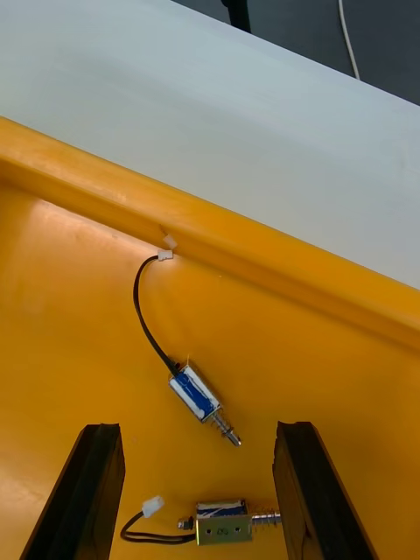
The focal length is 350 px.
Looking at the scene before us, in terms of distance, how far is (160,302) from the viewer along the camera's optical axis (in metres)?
0.198

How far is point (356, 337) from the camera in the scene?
201 millimetres

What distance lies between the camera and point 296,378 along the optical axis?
19.9 cm

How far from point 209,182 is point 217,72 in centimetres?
6.8

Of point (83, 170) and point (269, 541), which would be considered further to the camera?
point (269, 541)

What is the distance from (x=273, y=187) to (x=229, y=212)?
8.2 centimetres

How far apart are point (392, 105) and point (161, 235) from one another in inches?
6.57

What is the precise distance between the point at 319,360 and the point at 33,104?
22.5 cm

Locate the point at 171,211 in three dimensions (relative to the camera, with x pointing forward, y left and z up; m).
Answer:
(0.133, 0.012, 0.023)

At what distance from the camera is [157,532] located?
19.3 cm

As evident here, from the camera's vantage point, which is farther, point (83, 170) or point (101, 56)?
point (101, 56)

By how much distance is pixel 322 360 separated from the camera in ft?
0.656

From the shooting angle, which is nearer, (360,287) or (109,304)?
(360,287)

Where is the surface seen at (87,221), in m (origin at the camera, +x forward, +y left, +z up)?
(0.198, 0.066, 0.029)

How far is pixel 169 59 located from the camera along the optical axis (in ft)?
0.673

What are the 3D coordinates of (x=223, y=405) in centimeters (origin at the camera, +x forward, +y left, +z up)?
(19.6, -1.2, -7.7)

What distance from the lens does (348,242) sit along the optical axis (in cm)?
20.5

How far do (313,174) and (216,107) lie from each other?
0.232ft

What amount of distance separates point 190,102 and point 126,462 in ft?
0.697

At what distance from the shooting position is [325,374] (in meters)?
0.200

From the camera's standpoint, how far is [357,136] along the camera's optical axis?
0.207 metres
